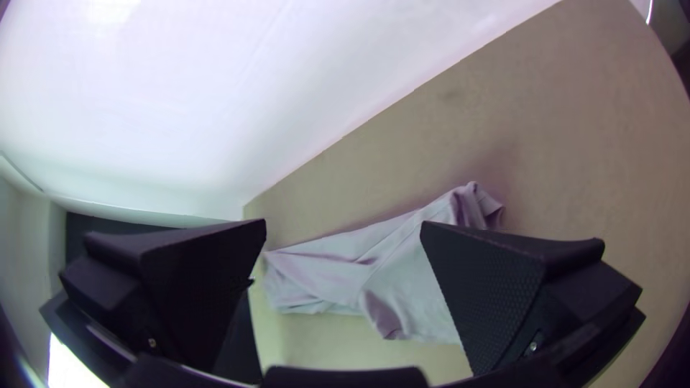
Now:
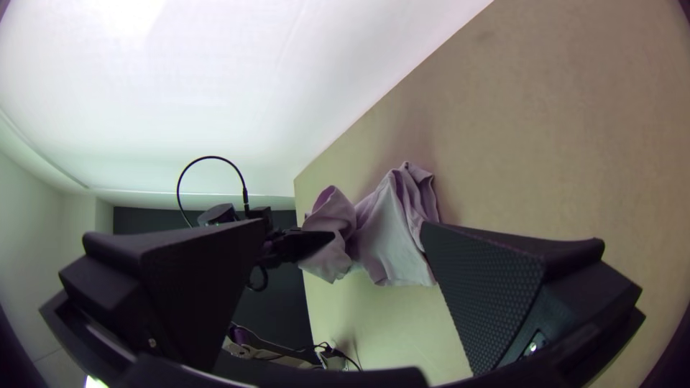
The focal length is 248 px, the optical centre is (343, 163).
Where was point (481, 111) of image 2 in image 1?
[438, 175]
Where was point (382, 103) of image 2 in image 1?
[334, 148]
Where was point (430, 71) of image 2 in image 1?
[388, 123]
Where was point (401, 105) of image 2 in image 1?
[354, 154]
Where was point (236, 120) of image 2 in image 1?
[186, 149]
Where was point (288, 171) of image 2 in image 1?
[238, 198]
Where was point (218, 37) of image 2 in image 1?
[168, 68]
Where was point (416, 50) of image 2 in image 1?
[376, 97]
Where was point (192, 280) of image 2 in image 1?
on the gripper
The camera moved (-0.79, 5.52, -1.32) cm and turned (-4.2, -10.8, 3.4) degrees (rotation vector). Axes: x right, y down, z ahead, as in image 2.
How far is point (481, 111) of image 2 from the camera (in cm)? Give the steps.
Same point in image 1: (438, 175)
Lens distortion: too large to triangulate
Depth ≈ 28.3 cm
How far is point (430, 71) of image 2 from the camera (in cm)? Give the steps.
Same point in image 1: (388, 123)
Lens distortion: too large to triangulate
Depth ≈ 36.5 cm
